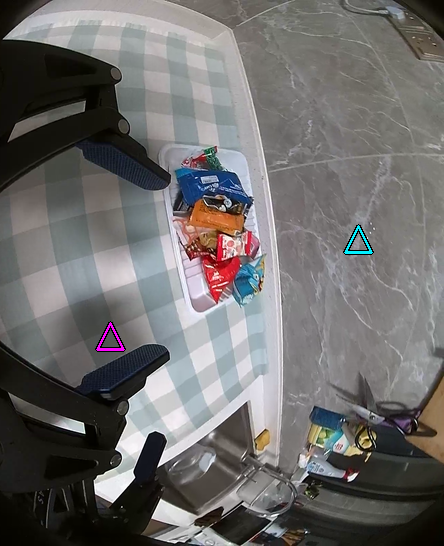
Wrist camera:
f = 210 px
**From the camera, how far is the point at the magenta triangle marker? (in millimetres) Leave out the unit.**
292

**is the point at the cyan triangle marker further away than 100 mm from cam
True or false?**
True.

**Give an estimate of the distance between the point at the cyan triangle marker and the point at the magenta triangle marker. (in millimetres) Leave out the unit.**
480

